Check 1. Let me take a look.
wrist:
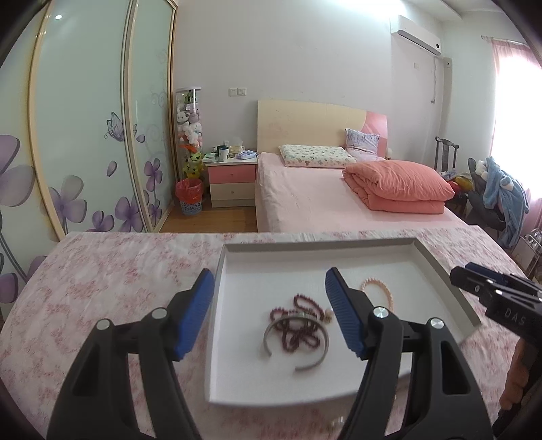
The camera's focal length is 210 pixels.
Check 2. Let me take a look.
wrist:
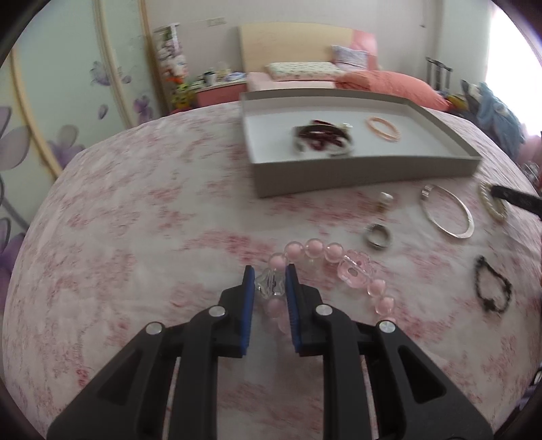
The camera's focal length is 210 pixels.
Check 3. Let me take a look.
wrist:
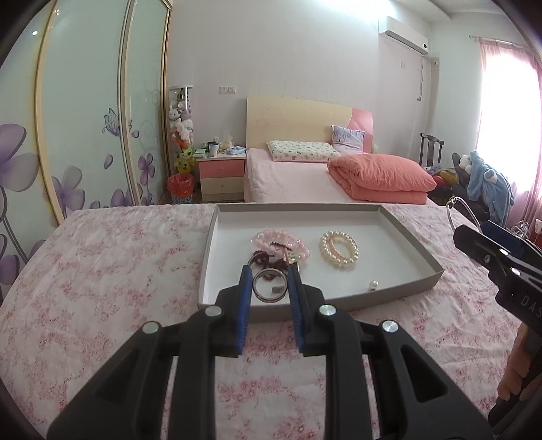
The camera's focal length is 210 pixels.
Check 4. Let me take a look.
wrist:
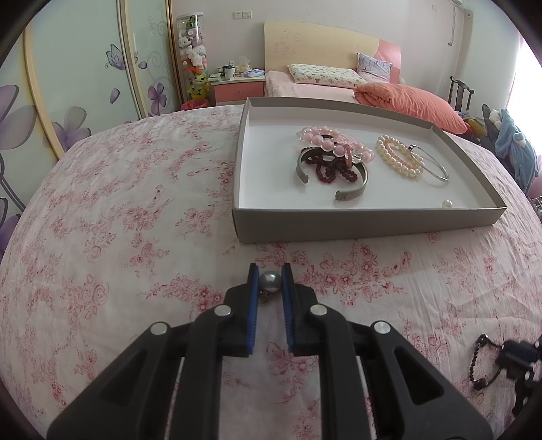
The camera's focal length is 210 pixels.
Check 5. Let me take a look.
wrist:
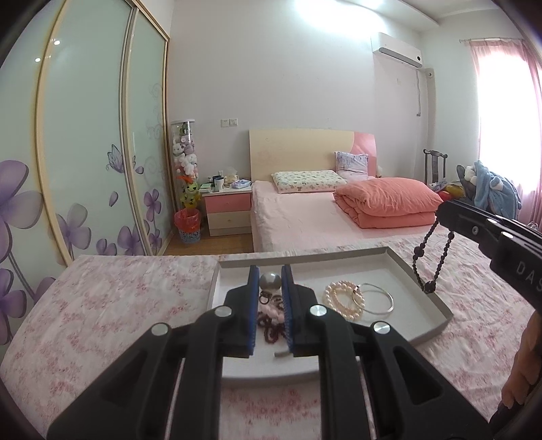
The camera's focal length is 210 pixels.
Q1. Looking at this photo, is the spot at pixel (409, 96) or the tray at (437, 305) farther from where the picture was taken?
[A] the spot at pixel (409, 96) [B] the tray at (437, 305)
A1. [A] the spot at pixel (409, 96)

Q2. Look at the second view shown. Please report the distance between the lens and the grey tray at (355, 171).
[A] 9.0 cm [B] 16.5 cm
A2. [B] 16.5 cm

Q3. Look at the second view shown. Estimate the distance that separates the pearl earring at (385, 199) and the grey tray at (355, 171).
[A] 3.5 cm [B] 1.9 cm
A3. [A] 3.5 cm

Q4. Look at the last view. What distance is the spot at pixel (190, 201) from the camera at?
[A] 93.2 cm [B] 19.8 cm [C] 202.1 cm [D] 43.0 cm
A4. [C] 202.1 cm

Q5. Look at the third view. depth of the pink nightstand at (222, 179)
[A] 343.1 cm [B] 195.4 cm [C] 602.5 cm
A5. [B] 195.4 cm

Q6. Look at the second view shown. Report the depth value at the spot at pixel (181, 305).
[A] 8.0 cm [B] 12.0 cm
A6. [B] 12.0 cm

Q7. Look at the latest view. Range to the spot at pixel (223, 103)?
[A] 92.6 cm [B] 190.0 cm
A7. [B] 190.0 cm

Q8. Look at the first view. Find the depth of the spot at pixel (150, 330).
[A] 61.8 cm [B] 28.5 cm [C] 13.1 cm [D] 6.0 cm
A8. [D] 6.0 cm

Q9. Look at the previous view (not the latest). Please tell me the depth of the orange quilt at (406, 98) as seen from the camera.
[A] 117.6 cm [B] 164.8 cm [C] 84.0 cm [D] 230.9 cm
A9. [C] 84.0 cm

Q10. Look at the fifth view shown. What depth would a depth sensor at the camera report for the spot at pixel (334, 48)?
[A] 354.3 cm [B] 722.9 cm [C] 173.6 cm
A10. [C] 173.6 cm

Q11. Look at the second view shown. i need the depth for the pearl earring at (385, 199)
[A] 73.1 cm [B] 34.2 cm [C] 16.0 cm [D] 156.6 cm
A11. [C] 16.0 cm

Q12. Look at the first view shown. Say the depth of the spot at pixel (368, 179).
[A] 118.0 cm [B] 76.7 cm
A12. [A] 118.0 cm

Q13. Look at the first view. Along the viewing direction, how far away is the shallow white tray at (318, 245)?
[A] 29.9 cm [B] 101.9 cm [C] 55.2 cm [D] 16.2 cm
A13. [A] 29.9 cm

